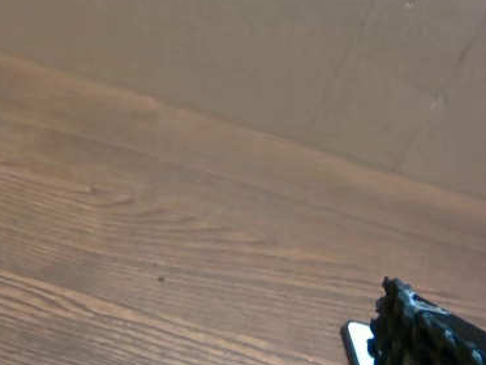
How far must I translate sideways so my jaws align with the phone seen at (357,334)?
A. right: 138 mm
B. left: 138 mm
A
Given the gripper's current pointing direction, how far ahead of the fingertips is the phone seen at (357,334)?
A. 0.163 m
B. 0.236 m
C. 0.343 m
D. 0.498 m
A
